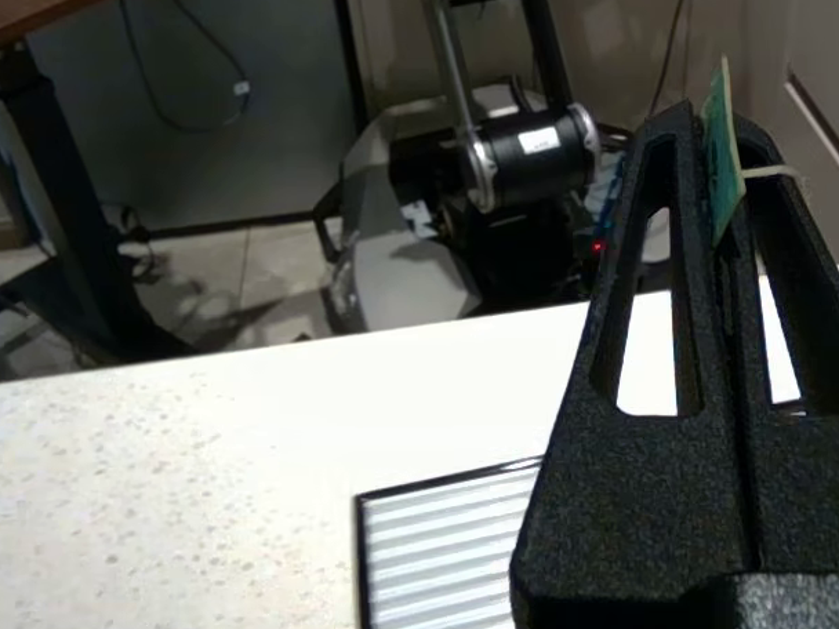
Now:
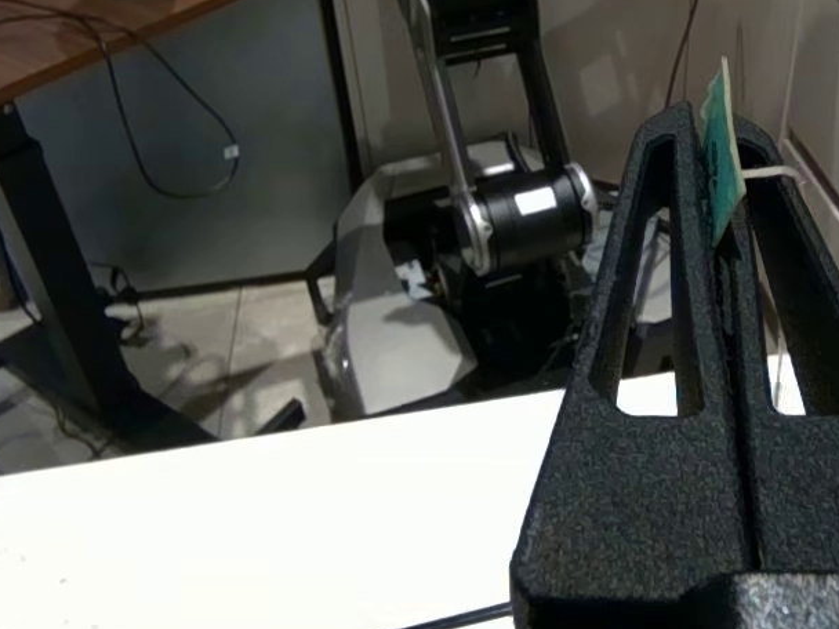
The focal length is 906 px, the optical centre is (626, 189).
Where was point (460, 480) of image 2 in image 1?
[468, 386]
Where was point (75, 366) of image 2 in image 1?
[90, 300]
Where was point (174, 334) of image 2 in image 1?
[184, 272]
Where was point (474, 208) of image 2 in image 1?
[478, 148]
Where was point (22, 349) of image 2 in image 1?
[38, 285]
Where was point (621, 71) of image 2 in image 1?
[625, 15]
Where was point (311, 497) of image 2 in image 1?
[328, 400]
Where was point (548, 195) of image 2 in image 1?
[551, 134]
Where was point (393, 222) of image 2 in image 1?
[399, 163]
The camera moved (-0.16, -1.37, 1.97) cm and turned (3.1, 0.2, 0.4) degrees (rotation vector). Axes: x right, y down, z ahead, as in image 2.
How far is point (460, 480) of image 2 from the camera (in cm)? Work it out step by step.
Same point in image 1: (468, 386)
Lens distortion: small
Without the rotation = (468, 386) rotated by (-3.1, -0.2, -0.4) degrees = (464, 439)
Disparity in y = 439 - 480 = -41 px
Pixels from centre = 439 - 189 = 250 px
Depth = (focal length * move down - pixels from centre * move ahead) / disparity = (906 * (-1.37) - 250 * 1.97) / (-41) = (-1241.22 - 492.5) / (-41) = -1733.72 / (-41) = 42.3 cm
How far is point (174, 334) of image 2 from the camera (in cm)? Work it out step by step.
Same point in image 1: (184, 272)
Lens distortion: small
Without the rotation = (184, 272) rotated by (-3.1, -0.2, -0.4) degrees = (178, 325)
Disparity in y = 325 - 334 = -9 px, too small to triangulate
Depth ~ 165.3 cm
